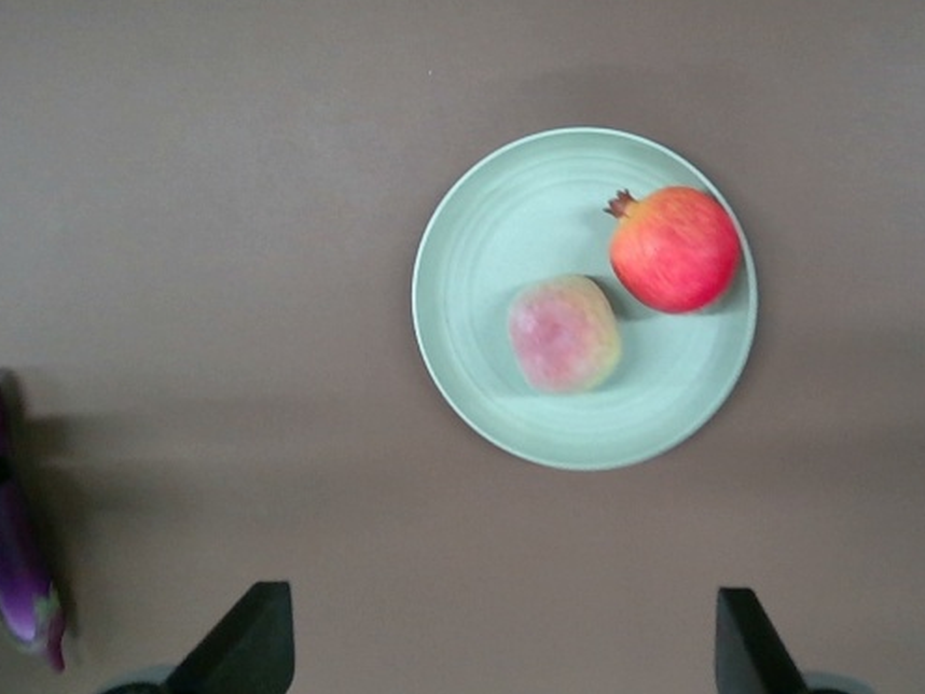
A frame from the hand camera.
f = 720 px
[request] The green plate at (523, 221) stays put; if you carried the pomegranate-like fruit at (676, 243) there, would you move it right or left across the image?
[reply] left
[request] Would the pomegranate-like fruit at (676, 243) be too wide for fingers opened to 10cm? (yes/no)
[reply] No
